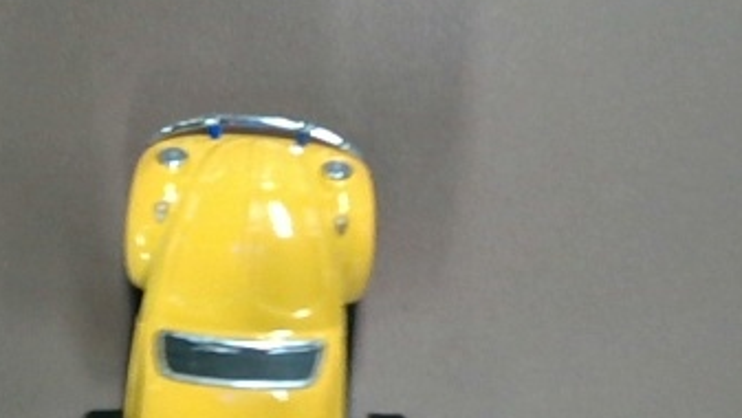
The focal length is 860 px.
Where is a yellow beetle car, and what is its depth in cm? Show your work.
Location: (247, 240)
Edges: (128, 383), (343, 395)
Apparent size = √((343 - 128)² + (395 - 383)²) = 215 px
Actual size ≈ 3.7 cm
Depth = focal length × actual size / apparent size = 860 × 3.7 / 215 = 14.8 cm
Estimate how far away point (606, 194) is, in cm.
18.2
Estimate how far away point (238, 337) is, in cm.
14.4
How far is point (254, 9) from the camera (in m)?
0.174
